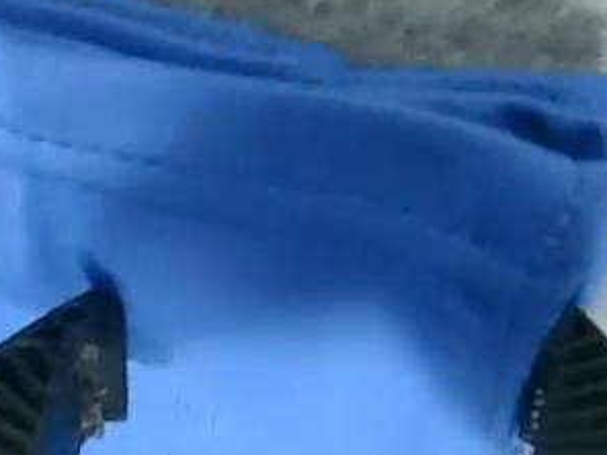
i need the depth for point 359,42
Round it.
0.12 meters.
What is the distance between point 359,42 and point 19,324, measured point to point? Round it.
0.06 meters.
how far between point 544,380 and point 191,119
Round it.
0.05 meters.
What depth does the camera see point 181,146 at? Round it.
0.12 meters.
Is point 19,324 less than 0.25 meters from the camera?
Yes.
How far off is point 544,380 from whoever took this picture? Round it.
0.12 meters.
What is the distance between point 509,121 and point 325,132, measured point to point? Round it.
0.02 meters.
